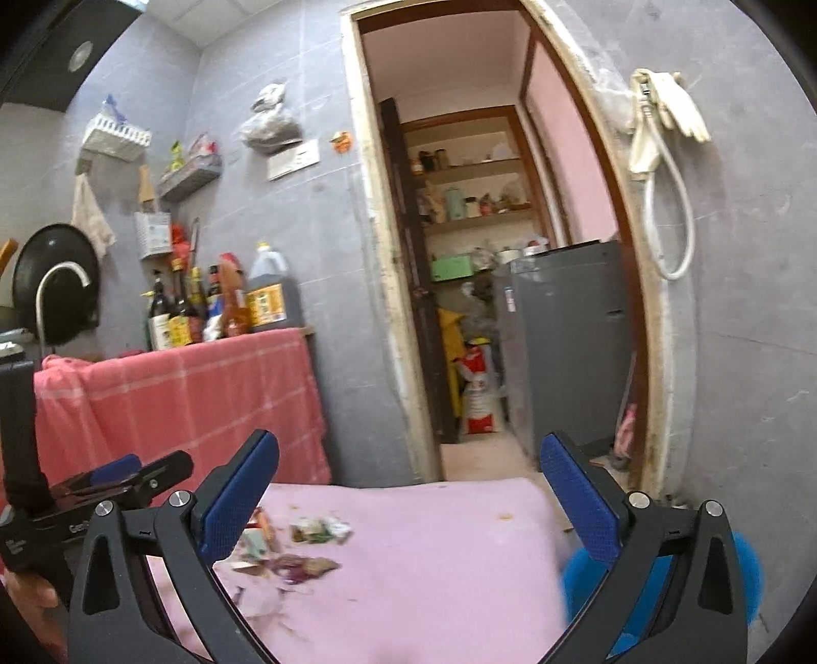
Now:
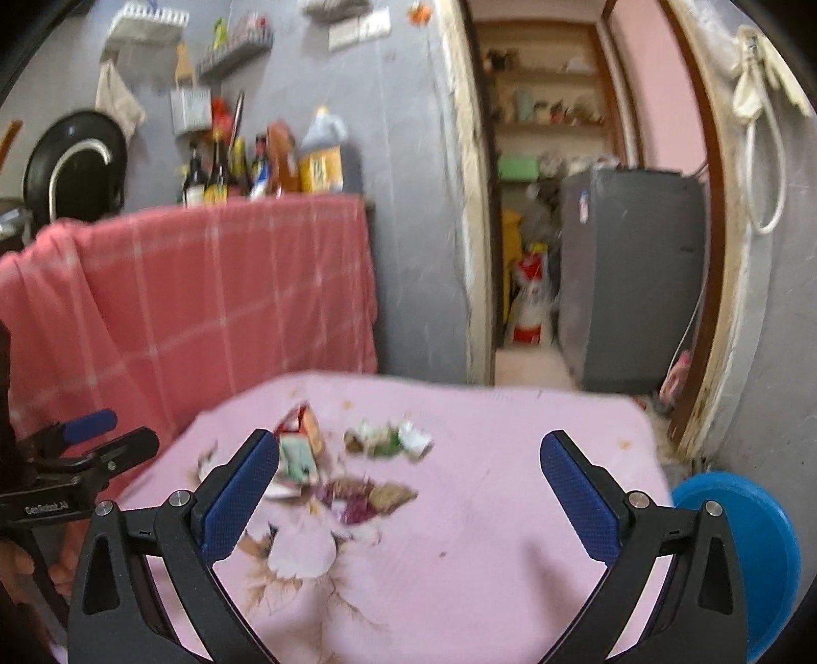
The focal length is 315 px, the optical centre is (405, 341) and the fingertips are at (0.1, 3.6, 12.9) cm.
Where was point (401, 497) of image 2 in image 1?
[328, 566]
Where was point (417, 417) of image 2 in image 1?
[342, 513]
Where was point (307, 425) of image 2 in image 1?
[262, 521]
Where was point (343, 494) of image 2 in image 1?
[287, 564]
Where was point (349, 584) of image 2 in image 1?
[289, 616]
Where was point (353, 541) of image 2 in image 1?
[293, 592]
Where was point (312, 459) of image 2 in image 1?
[265, 544]
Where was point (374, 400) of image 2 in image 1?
[316, 502]
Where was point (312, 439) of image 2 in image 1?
[265, 531]
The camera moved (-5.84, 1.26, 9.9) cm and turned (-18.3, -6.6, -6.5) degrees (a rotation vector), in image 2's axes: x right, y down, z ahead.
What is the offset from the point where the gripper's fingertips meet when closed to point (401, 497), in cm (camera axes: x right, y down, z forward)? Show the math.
Same point in image 1: (328, 566)
Lens distortion: too large to triangulate
Depth by eye ~ 19.7 cm
Right of the camera ~ -0.3 cm
Down from the camera ~ 10.7 cm
Offset = (right, down, depth) - fingertips = (-0.3, 10.7, 19.7) - (0.1, 3.6, 12.9) = (-0.4, 7.1, 6.8) cm
Between the fingers? no
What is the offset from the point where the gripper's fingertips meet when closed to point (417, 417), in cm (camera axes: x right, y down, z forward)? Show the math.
Same point in image 1: (342, 513)
Lens distortion: too large to triangulate
Depth by eye ~ 29.4 cm
Right of the camera = (x - centre x) * depth / focal length = (417 - 405) * 29.4 / 315 = 1.1 cm
Down from the camera = (y - centre y) * depth / focal length = (417 - 341) * 29.4 / 315 = 7.1 cm
Offset = (right, down, depth) - fingertips = (1.1, 7.1, 29.4) - (0.1, 3.6, 12.9) = (1.0, 3.5, 16.5) cm
Between the fingers? no
